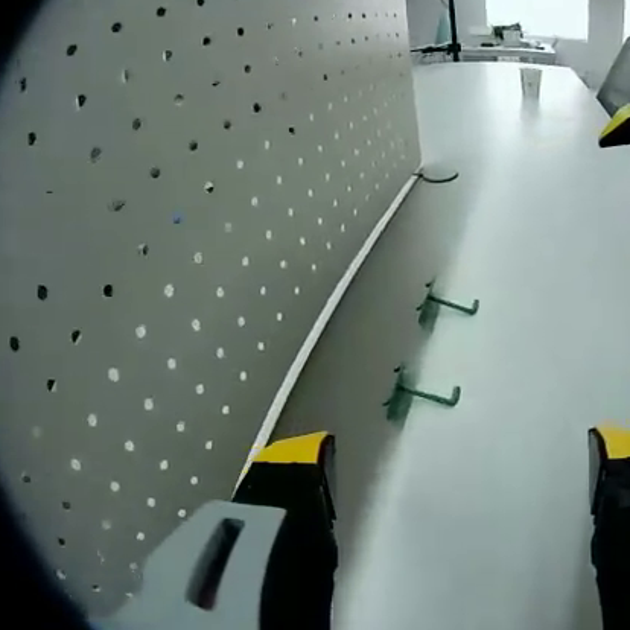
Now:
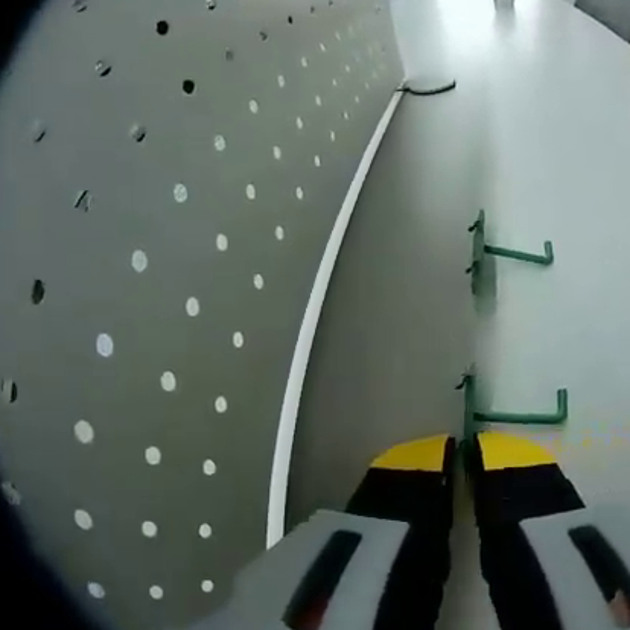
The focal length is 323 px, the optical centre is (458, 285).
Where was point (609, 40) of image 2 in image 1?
hidden
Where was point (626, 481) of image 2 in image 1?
[486, 454]
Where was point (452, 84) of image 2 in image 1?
[455, 175]
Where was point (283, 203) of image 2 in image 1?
[319, 248]
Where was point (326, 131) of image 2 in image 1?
[352, 207]
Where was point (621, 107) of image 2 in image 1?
[583, 203]
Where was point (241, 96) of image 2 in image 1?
[304, 184]
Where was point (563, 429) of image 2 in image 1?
[452, 410]
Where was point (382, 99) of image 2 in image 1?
[394, 181]
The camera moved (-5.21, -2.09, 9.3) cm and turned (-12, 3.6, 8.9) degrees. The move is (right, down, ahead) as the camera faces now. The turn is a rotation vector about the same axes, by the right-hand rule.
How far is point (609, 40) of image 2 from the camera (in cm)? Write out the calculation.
Match in image 1: hidden, so can't triangulate
Estimated depth ≈ 40.4 cm
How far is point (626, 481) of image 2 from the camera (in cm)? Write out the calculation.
Match in image 1: (486, 454)
Lens distortion: too large to triangulate
Estimated depth ≈ 10.3 cm
